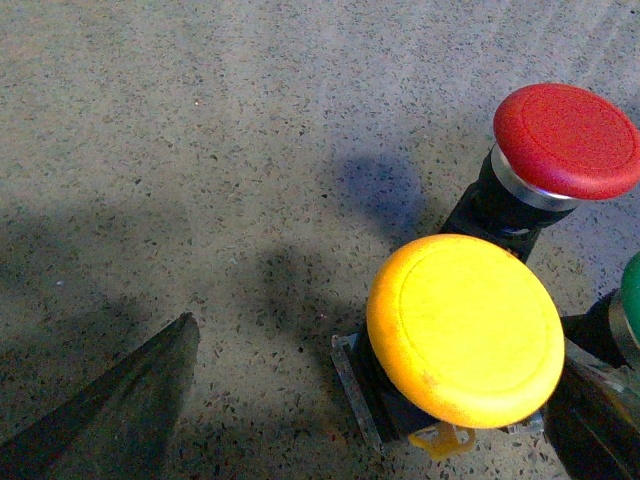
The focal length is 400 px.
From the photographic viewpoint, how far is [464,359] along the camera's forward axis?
6.8 cm

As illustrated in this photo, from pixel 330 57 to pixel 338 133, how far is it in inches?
2.45

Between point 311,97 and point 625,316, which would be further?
point 311,97

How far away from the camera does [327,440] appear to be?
0.413 ft

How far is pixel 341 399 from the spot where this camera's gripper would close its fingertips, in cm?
4.3

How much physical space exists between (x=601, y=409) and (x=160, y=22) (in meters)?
0.277

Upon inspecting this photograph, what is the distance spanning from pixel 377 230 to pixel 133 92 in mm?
144

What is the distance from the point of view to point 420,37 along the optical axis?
246mm

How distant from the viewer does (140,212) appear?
0.165m

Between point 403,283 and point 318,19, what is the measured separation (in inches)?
9.07

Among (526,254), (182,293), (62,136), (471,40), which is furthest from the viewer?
(471,40)

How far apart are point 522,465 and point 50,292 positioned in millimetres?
174

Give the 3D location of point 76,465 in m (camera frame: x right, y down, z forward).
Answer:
(-0.037, 0.033, 0.060)

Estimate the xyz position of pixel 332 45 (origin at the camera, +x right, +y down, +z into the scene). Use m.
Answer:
(0.008, -0.119, 0.235)

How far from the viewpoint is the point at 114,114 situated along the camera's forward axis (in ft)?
0.637

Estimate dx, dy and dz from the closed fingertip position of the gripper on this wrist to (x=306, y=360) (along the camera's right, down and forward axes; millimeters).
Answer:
(-13, 18, 36)

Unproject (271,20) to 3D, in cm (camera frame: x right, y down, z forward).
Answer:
(-3.0, -14.0, 24.6)

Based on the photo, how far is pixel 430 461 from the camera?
0.126m

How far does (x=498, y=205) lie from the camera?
11.6 cm

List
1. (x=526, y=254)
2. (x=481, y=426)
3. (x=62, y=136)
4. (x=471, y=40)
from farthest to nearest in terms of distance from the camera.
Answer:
1. (x=471, y=40)
2. (x=62, y=136)
3. (x=526, y=254)
4. (x=481, y=426)

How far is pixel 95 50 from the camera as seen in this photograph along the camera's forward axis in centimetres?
22.0

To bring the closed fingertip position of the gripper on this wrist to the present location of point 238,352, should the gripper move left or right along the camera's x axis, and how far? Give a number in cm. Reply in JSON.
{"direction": "left", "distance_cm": 3.7}

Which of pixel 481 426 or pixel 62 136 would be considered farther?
pixel 62 136

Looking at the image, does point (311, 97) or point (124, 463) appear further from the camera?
point (311, 97)

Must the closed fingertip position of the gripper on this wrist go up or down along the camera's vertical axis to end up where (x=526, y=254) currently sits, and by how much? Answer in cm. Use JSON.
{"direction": "up", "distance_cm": 1.9}

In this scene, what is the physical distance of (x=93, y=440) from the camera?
0.208 ft

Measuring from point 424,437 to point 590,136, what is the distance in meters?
0.087
